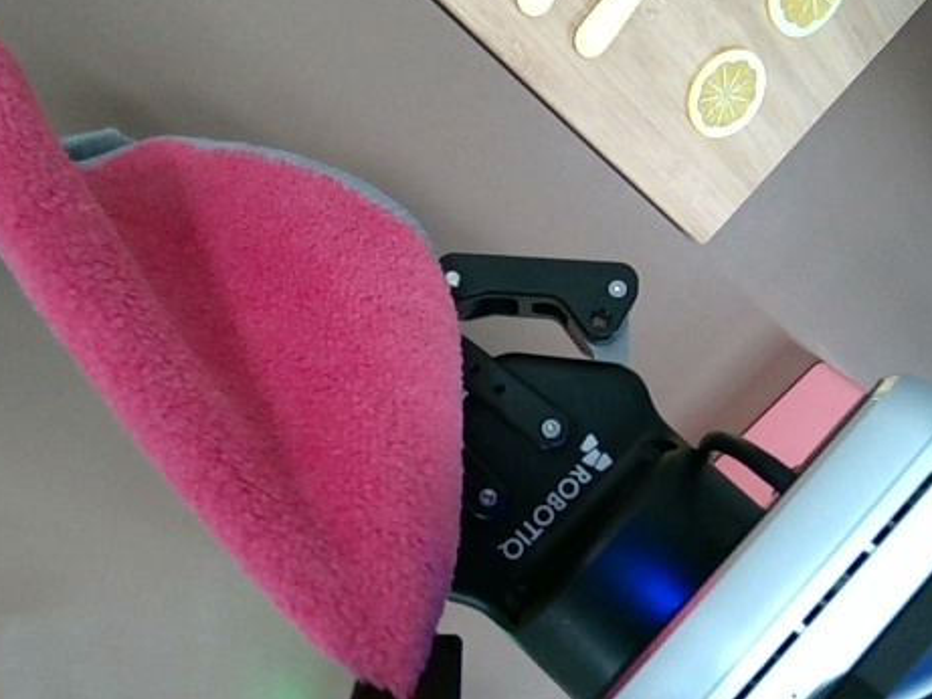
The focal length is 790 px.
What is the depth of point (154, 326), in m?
0.141
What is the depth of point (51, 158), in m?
0.140
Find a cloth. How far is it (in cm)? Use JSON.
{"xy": [255, 358], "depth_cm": 15.8}
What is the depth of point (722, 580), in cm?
16.0
